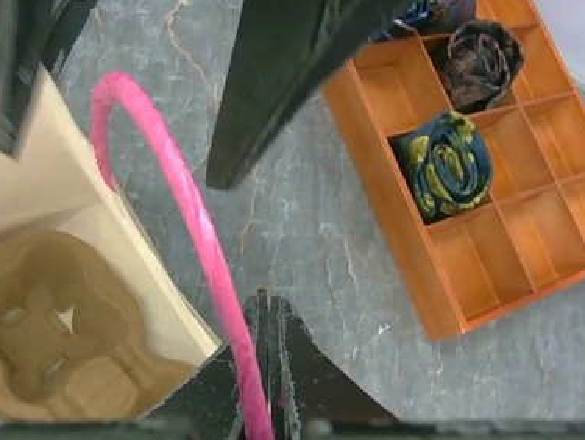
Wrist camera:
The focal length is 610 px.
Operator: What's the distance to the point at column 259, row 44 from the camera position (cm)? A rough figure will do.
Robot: 16 centimeters
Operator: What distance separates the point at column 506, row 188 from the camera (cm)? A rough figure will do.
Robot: 61 centimeters
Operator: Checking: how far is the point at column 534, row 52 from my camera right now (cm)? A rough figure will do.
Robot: 66 centimeters
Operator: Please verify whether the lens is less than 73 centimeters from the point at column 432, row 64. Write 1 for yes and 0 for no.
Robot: 1
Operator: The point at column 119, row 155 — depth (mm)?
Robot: 468 millimeters
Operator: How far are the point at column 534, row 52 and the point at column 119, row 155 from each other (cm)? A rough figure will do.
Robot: 45 centimeters
